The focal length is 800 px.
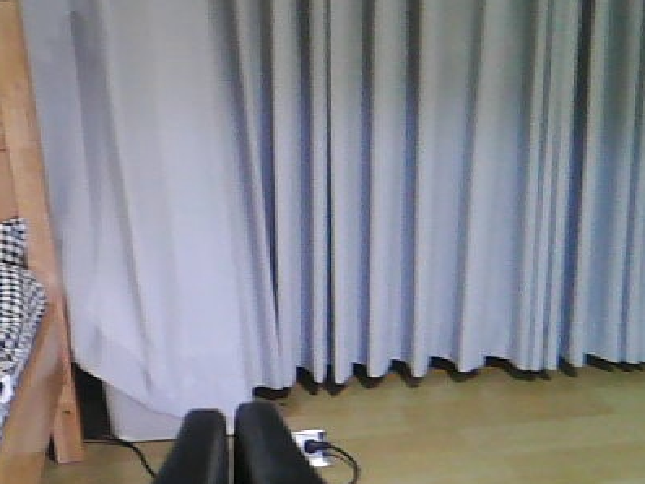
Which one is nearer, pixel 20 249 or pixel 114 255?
pixel 20 249

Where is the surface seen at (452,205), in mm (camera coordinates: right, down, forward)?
(318, -90, 2059)

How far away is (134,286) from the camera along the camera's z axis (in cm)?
174.8

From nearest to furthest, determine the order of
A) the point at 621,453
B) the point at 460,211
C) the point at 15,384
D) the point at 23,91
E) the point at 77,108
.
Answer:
the point at 15,384 → the point at 23,91 → the point at 77,108 → the point at 621,453 → the point at 460,211

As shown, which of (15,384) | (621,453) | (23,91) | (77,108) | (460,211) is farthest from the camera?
(460,211)

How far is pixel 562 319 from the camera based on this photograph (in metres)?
2.158

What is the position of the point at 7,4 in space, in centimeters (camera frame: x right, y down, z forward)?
(-59.8, -45.4, 149.7)

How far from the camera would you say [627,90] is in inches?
79.68

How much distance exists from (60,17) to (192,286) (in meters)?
0.644

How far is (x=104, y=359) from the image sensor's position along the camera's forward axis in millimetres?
1737

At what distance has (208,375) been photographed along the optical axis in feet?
6.009

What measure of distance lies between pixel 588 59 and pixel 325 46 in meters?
0.620

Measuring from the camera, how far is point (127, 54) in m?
1.664

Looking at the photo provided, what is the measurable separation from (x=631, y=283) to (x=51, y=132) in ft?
4.799

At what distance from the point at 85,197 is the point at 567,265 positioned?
3.933 feet

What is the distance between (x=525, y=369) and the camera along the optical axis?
7.078 ft

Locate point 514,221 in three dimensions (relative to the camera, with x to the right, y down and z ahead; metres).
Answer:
(0.470, -0.049, 2.080)

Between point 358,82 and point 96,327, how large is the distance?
824 mm

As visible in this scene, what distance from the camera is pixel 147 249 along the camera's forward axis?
1.735 meters

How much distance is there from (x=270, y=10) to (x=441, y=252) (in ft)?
2.403

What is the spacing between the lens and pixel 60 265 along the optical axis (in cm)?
170.8

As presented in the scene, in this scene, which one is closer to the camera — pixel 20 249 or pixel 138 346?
pixel 20 249

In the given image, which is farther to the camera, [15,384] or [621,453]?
[621,453]
